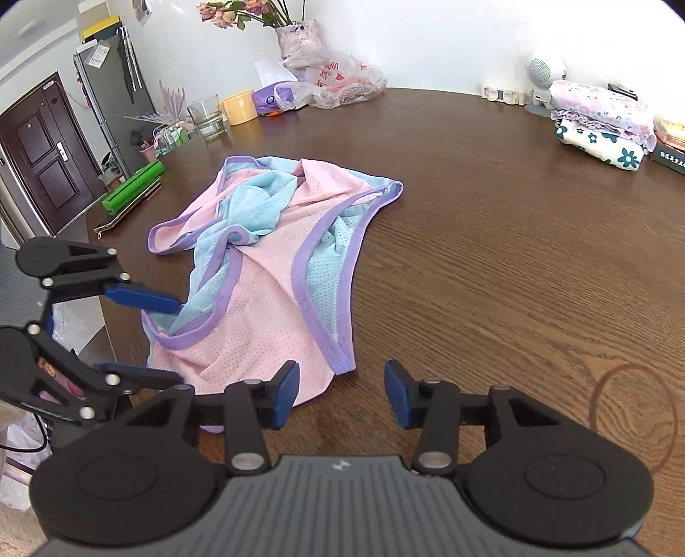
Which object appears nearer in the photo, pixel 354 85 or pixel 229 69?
pixel 354 85

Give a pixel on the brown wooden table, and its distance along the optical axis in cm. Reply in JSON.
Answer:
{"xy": [471, 214], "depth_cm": 27.5}

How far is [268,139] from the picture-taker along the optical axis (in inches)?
22.20

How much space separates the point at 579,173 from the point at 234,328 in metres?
0.42

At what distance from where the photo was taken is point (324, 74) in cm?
70.8

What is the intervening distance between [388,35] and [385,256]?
0.71m

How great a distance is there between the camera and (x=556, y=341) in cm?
17.1

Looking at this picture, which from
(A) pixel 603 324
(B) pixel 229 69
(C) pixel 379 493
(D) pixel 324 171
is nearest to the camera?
(C) pixel 379 493

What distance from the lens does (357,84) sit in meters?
0.62

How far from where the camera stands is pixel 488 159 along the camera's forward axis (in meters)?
0.35

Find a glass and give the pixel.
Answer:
(208,116)

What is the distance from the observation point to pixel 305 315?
0.21 meters

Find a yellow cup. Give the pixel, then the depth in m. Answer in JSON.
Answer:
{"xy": [240, 107], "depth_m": 0.708}

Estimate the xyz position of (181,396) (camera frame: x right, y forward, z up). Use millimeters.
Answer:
(-45, 78, -30)

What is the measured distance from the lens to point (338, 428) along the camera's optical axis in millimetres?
169

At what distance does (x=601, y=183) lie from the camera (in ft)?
0.91

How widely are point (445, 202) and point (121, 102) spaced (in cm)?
317.7

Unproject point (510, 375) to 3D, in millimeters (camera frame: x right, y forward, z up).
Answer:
(100, 167, -50)

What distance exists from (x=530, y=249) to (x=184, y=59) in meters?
2.10

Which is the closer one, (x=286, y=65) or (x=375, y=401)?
(x=375, y=401)
